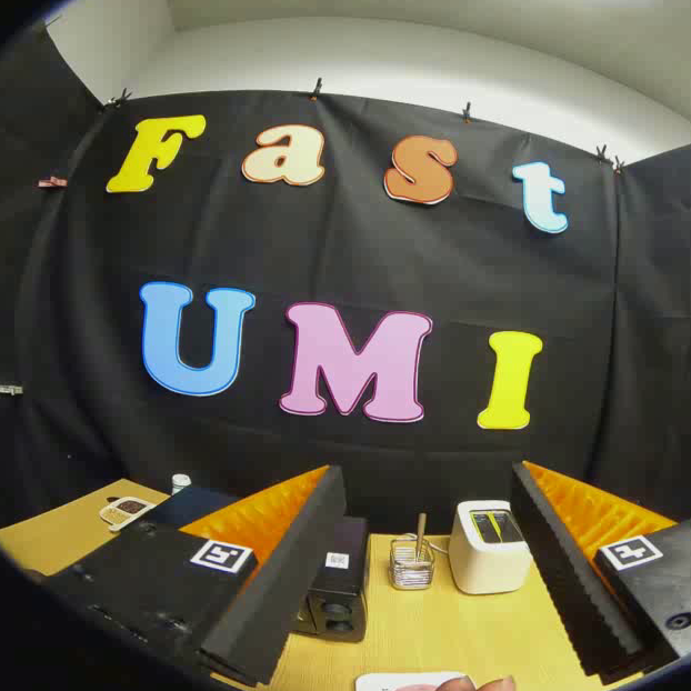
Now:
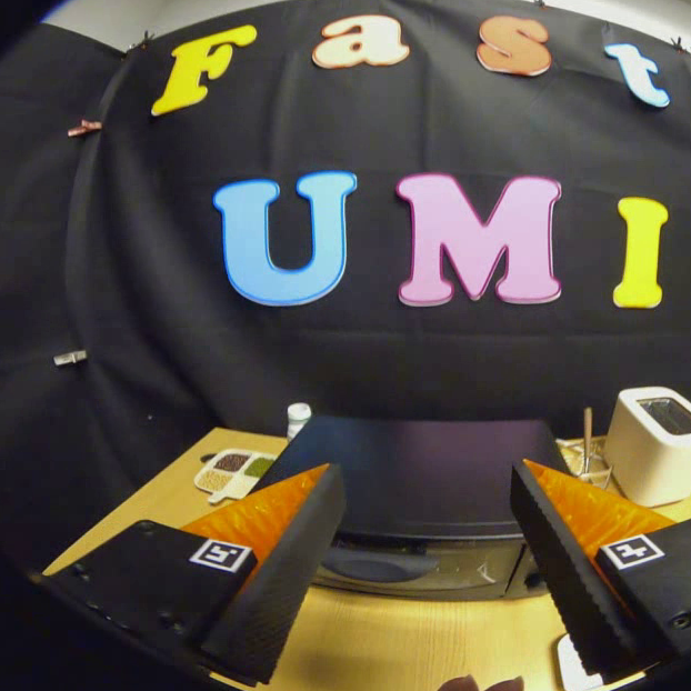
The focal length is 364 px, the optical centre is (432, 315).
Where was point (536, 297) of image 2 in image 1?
[399, 417]
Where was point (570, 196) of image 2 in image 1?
[442, 329]
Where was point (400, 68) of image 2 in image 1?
[312, 189]
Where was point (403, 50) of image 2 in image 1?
[319, 171]
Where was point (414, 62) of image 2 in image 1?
[326, 184]
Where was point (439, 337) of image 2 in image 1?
[312, 441]
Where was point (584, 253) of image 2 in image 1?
[451, 381]
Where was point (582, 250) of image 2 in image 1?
[449, 378]
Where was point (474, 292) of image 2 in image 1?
[344, 409]
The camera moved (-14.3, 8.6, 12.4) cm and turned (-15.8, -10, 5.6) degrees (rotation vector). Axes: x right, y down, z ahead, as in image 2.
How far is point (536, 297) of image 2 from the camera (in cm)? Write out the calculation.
Match in image 1: (399, 417)
Lens distortion: too large to triangulate
Depth by eye ≈ 79.3 cm
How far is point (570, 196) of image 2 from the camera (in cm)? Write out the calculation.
Match in image 1: (442, 329)
Lens distortion: too large to triangulate
Depth by eye ≈ 75.3 cm
